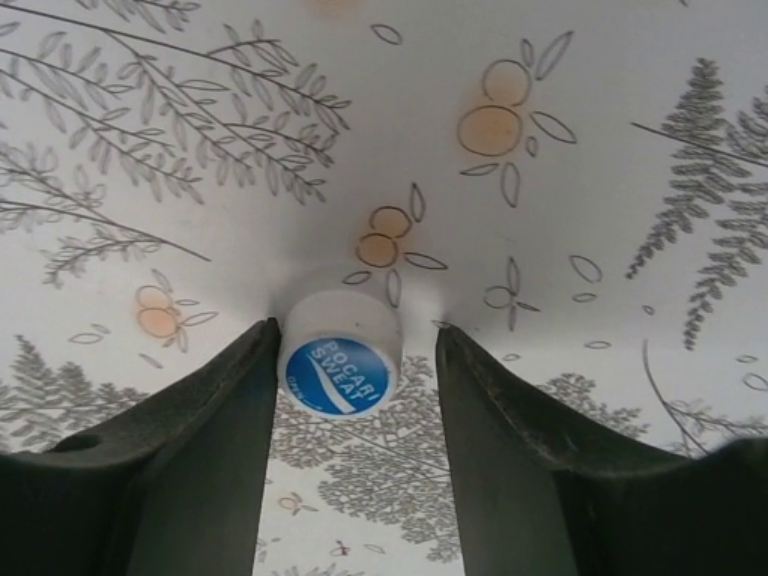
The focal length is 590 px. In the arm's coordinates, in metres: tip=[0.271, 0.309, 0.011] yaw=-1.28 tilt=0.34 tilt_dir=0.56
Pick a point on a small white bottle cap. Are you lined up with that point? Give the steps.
Small white bottle cap: pixel (338, 366)
Spot straight below the gripper: (356, 335)
Error right in the image ≈ -0.002 m
Error up in the image ≈ 0.003 m
Image right, in the arm's axes = (cos(yaw), sin(yaw)) = (cos(-1.28), sin(-1.28)) = (0.287, -0.958)
Image up, in the arm's axes = (-sin(yaw), cos(yaw)) = (0.958, 0.287)
Move = error right · image right + error up · image up = -0.002 · (0.287, -0.958) + 0.003 · (0.958, 0.287) = (0.002, 0.003) m
Target = tip + move = (0.271, 0.309) + (0.002, 0.003) = (0.273, 0.312) m
Length of the move = √(0.002² + 0.003²) = 0.004 m
Lined up (within 0.02 m)? 0.004 < 0.02, so yes
